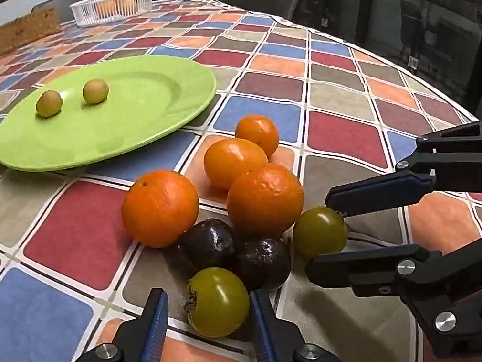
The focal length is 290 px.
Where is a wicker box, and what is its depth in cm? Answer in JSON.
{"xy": [42, 23], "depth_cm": 63.5}
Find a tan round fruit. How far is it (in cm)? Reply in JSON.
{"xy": [50, 103], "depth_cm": 24.5}
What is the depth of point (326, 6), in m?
1.279
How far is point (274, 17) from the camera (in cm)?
55.6
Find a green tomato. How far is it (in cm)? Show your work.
Pixel: (217, 295)
Opposite edges: (216, 267), (216, 337)
Span in the image = 337 - 267 = 70 px
Physical span ≈ 2.8 cm
Depth = focal length * physical span / span in the image = 290 * 2.8 / 70 = 11.6 cm
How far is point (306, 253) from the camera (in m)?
0.137
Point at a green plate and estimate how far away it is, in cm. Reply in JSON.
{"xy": [156, 92], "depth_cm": 27.0}
